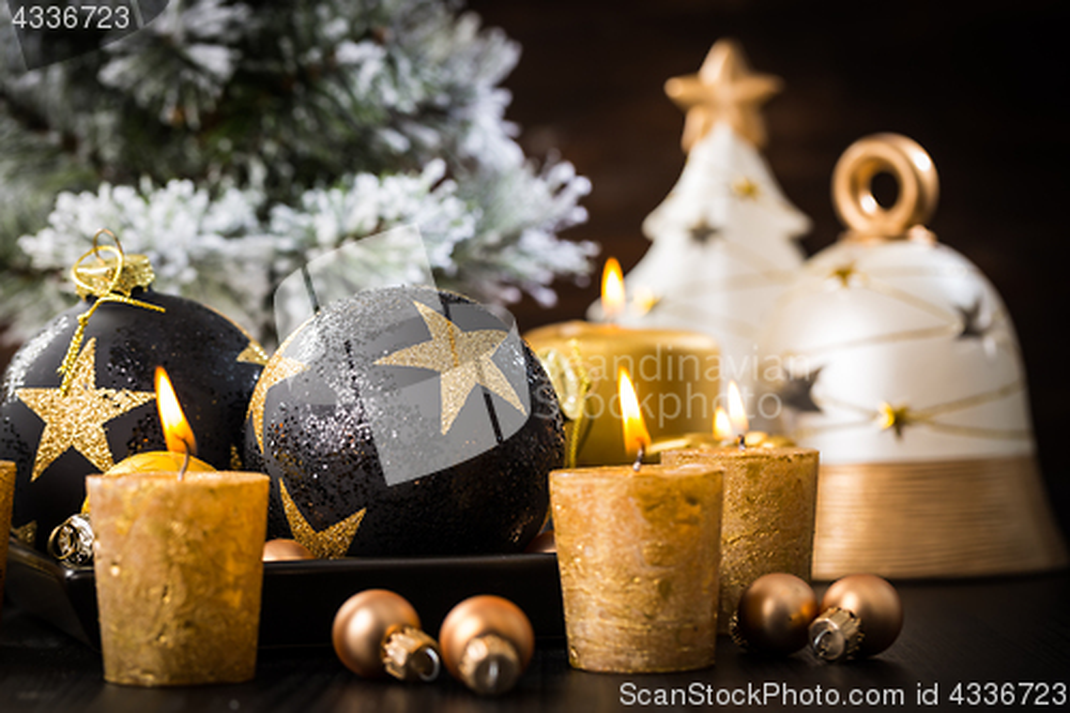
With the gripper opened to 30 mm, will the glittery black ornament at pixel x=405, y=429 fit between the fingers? no
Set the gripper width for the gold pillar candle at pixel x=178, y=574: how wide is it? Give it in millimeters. 45 mm
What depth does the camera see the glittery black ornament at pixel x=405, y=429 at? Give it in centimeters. 35.4 cm
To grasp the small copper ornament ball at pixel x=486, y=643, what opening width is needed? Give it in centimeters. 2.1 cm
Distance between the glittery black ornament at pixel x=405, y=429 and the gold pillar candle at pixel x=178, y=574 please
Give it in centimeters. 6.7 cm
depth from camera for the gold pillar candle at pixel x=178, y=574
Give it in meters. 0.315 m
